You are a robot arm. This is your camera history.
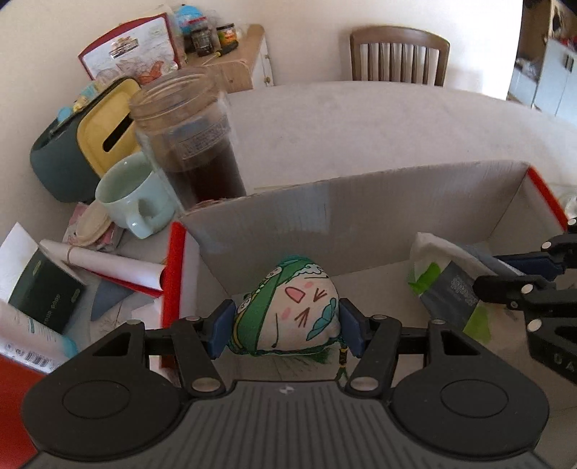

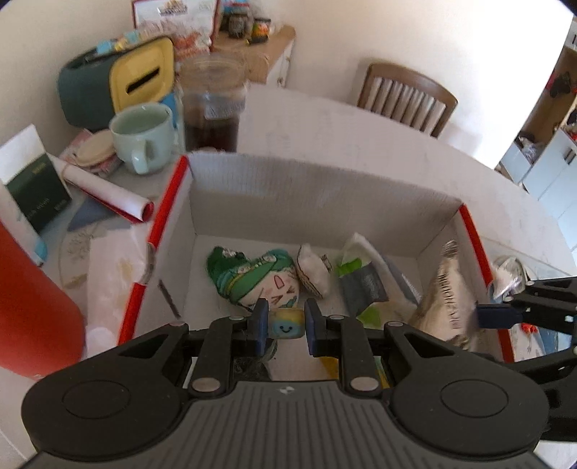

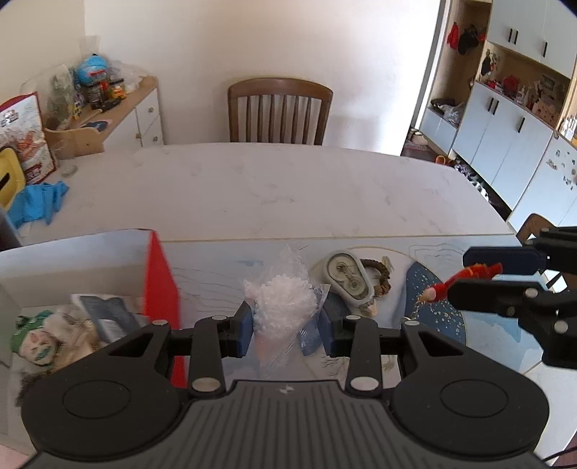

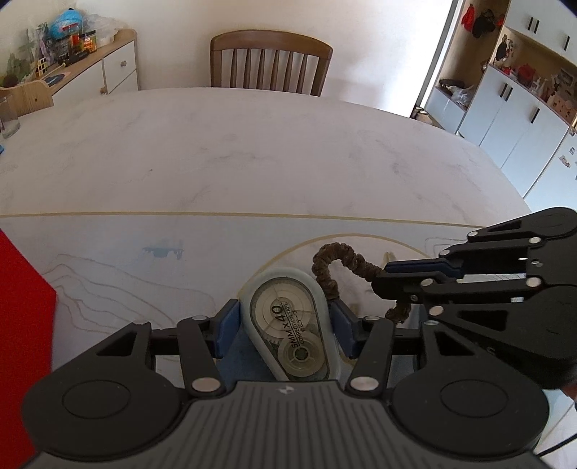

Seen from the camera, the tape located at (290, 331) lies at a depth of 138mm.
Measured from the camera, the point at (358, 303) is 201mm away.
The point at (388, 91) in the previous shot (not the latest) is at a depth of 1134mm.
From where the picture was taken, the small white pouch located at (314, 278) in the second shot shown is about 241mm away.
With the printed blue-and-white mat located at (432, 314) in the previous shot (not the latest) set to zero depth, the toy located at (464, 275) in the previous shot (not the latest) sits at -187mm.
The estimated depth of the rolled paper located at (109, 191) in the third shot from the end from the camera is 275mm.
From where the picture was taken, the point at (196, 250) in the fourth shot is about 209mm away.
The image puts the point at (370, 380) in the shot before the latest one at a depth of 61mm.
